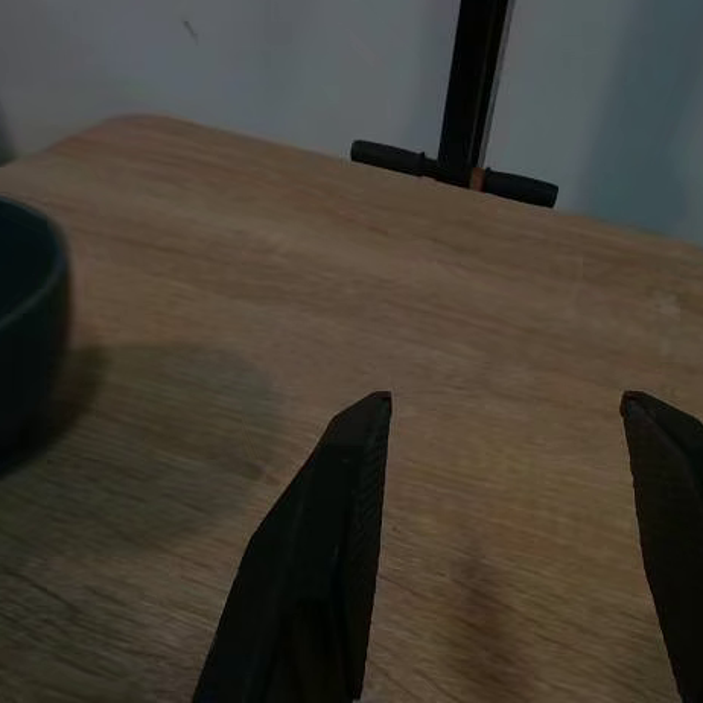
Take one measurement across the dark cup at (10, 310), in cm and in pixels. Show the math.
True span ≈ 8.1 cm
Endpoints: (10, 201), (10, 446)
Apparent span = 446 - 201 = 245 px
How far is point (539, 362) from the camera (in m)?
0.272
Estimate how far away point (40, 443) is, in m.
0.199
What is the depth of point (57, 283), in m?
0.175
